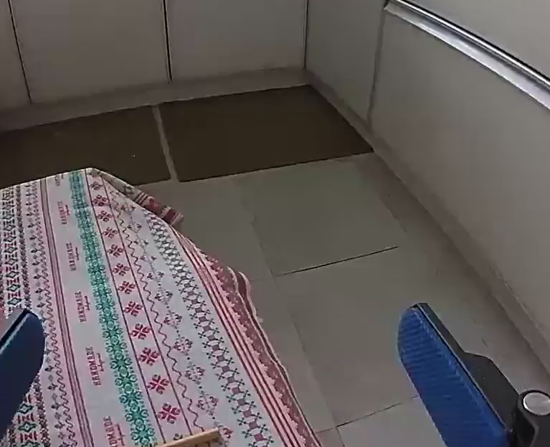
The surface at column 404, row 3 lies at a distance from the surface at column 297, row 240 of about 52.0 cm.
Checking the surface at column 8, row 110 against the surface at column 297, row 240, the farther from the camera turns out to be the surface at column 8, row 110.
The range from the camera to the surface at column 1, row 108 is 106.2 cm.
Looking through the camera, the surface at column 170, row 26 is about 109.0 cm away.
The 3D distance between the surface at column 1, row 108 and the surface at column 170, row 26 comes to 54.7 cm.
